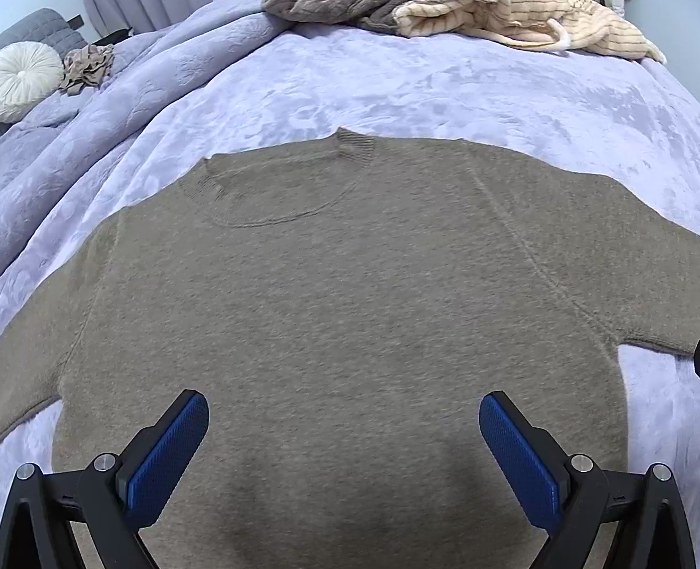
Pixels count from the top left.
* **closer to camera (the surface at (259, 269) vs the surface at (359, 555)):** The surface at (359, 555).
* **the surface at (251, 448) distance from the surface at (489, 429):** 0.13 m.
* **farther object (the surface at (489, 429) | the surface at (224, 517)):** The surface at (224, 517).
